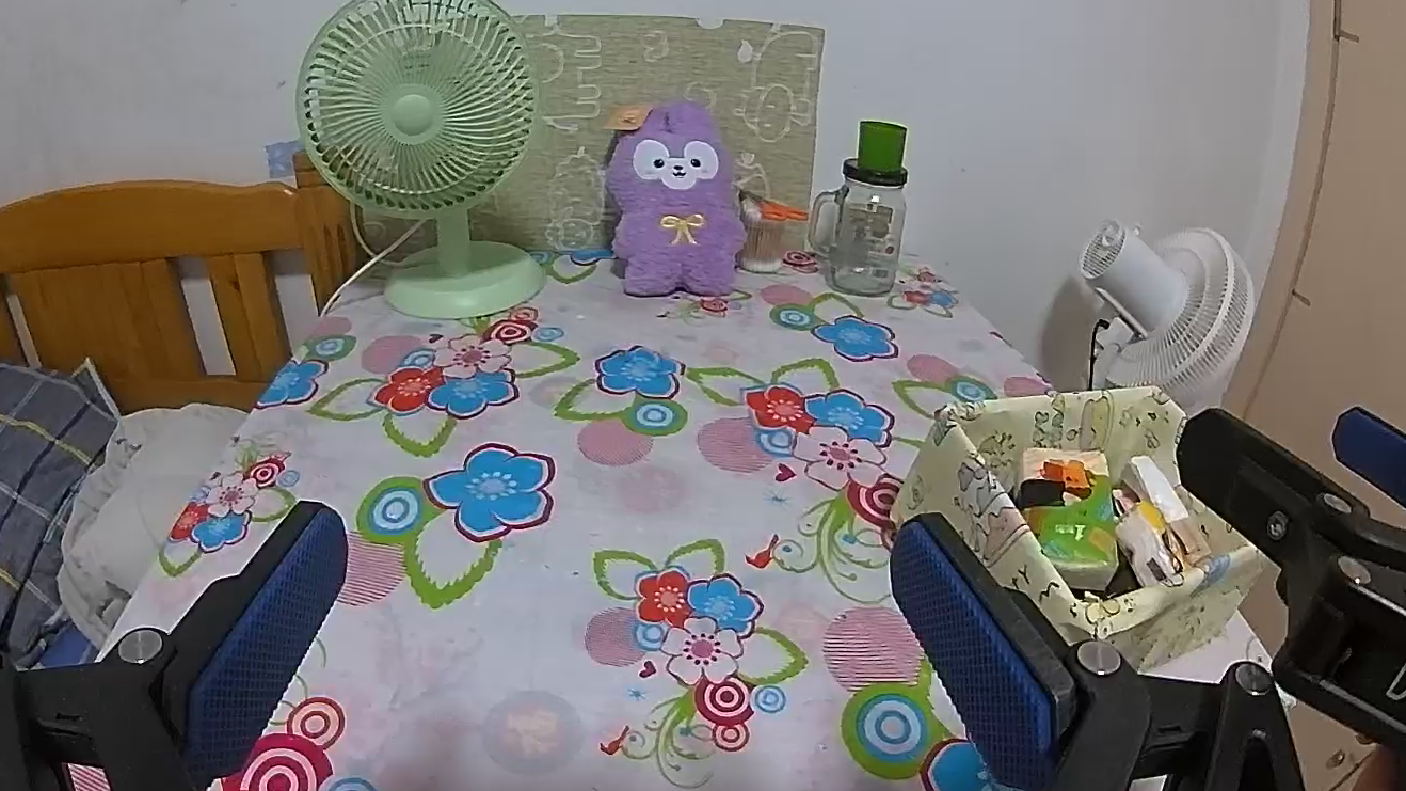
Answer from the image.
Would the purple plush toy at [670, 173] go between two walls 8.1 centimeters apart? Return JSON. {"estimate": false}
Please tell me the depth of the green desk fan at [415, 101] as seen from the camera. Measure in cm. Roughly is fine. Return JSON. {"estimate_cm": 49}
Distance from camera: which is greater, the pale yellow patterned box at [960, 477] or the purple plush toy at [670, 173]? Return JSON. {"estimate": "purple plush toy"}
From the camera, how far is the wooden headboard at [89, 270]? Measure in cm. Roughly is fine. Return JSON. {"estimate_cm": 74}
